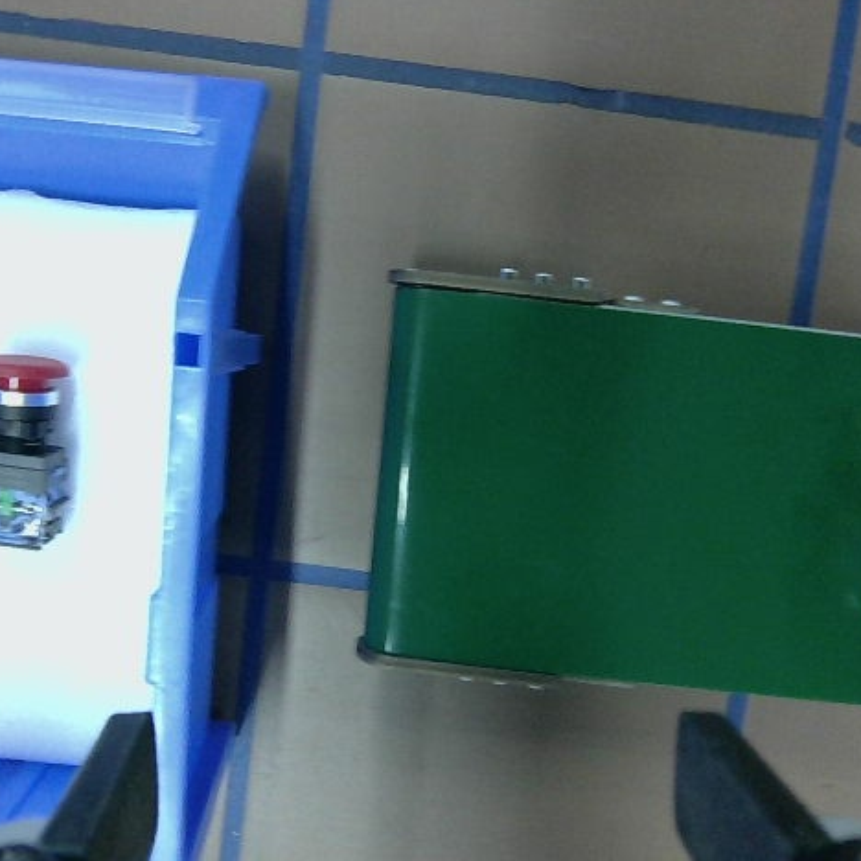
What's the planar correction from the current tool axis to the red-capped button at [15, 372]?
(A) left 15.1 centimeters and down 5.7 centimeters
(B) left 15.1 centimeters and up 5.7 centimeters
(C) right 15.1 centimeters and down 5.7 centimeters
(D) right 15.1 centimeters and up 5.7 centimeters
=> B
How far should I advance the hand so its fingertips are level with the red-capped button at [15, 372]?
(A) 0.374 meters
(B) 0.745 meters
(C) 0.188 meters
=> C
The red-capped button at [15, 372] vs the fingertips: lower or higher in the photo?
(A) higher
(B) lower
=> A
